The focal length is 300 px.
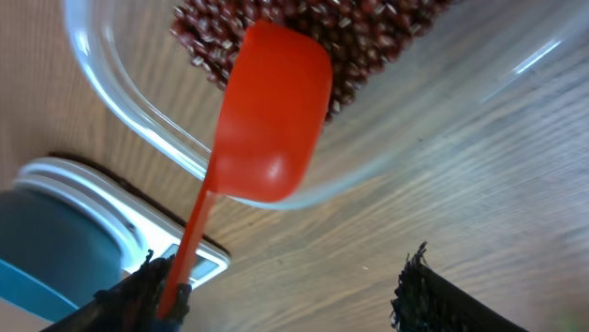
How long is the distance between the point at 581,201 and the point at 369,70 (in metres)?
0.149

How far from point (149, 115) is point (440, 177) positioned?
20.9cm

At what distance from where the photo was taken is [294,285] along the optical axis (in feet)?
1.084

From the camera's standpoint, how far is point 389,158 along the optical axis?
19.1 centimetres

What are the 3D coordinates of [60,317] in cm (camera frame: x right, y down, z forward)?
(-25.2, 16.3, 32.4)

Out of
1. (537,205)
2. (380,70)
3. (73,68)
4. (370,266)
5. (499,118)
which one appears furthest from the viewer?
(370,266)

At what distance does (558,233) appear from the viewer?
0.625 feet

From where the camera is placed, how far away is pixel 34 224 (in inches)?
9.40

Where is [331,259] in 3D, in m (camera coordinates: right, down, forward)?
(0.033, 0.085, 0.278)

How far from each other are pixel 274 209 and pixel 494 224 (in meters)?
0.159

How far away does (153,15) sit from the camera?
17.5 cm

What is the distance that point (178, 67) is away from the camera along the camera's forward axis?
0.633 feet

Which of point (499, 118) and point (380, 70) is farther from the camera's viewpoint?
point (499, 118)

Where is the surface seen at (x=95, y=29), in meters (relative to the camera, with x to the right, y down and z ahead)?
(-0.128, -0.088, 0.192)

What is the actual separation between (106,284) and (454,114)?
311 millimetres

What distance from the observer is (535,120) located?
0.152 m

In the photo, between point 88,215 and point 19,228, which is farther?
point 88,215

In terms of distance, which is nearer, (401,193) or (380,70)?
(380,70)

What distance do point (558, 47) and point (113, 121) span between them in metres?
0.284

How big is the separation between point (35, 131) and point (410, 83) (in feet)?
1.098

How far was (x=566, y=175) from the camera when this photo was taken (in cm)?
16.5

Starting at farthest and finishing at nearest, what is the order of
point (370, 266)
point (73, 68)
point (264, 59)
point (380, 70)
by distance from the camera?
point (370, 266) → point (73, 68) → point (380, 70) → point (264, 59)

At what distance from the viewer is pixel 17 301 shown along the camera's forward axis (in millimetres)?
322
